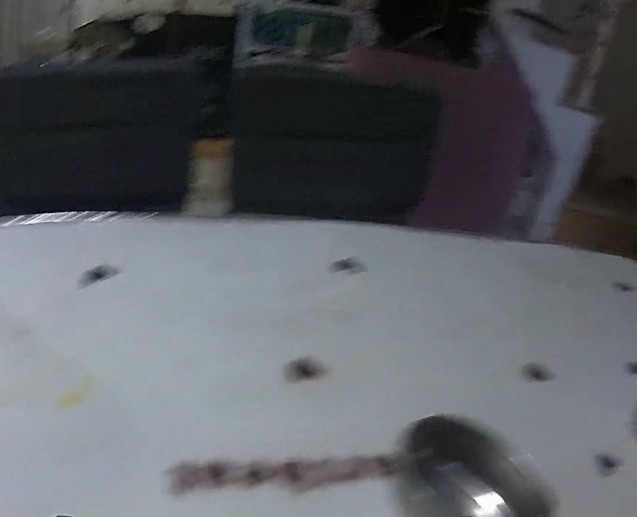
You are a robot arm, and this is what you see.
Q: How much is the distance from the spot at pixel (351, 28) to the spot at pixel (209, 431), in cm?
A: 193.1 centimetres
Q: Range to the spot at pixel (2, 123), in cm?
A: 85.8 centimetres
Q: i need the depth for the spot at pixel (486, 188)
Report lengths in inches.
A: 88.2 inches
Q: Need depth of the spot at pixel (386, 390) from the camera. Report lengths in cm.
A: 46.3 centimetres
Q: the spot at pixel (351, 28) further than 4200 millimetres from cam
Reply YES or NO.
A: NO
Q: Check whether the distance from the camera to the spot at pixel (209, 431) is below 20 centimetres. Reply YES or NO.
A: NO
